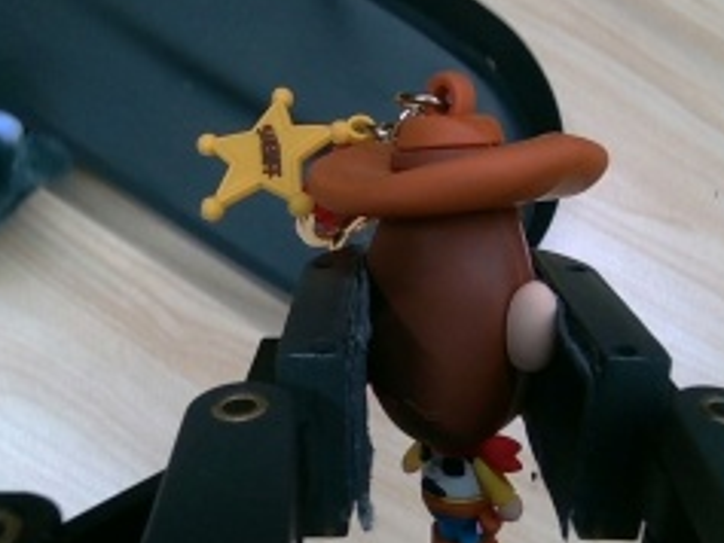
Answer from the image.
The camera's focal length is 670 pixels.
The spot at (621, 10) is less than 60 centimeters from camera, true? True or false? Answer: True
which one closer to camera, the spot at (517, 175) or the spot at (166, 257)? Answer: spot at (517, 175)
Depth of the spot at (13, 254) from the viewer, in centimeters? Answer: 27.7
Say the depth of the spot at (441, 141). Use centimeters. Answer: 9.1
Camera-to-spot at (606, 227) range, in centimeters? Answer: 30.7
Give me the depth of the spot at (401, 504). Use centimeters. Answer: 27.2
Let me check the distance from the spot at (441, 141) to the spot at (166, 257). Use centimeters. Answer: 21.4
